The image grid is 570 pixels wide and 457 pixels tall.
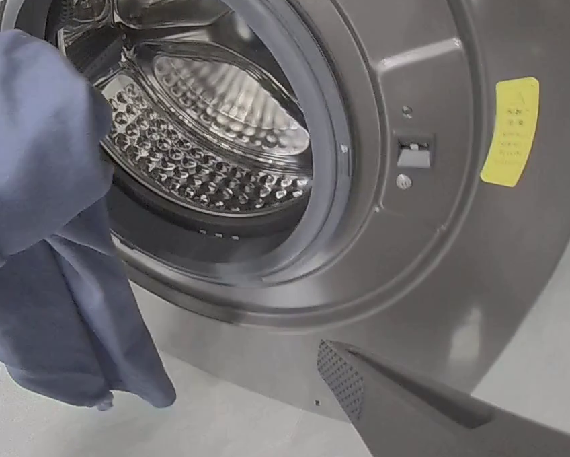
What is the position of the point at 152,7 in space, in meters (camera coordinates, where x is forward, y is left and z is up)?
(0.448, 0.186, 0.344)

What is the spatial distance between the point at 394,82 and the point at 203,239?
0.266 m

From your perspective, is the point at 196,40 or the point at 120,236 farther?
the point at 196,40

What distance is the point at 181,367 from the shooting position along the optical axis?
0.603 metres

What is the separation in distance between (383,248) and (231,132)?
1.270 feet

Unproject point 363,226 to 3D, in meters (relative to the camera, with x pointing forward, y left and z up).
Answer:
(0.241, -0.052, 0.001)

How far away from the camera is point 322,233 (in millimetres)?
252

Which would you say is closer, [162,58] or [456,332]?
[456,332]

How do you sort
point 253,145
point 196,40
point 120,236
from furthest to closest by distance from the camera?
point 253,145, point 196,40, point 120,236

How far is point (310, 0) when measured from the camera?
14.9 centimetres

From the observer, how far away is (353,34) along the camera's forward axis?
157 millimetres

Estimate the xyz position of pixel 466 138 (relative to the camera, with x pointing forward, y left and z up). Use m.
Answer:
(0.173, -0.092, 0.040)

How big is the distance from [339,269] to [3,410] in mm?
715

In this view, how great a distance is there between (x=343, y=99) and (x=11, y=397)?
2.599 feet

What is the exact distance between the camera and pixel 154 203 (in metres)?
0.401

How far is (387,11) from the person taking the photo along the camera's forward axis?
0.143 m

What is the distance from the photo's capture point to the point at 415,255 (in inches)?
9.49

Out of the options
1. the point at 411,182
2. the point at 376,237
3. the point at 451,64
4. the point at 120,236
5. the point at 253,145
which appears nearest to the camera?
the point at 451,64

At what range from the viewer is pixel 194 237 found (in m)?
0.382

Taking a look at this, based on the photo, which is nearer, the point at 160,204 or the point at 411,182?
the point at 411,182

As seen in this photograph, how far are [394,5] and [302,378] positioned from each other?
1.350ft

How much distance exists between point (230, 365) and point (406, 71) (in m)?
0.464

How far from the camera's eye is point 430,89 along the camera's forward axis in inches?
6.42
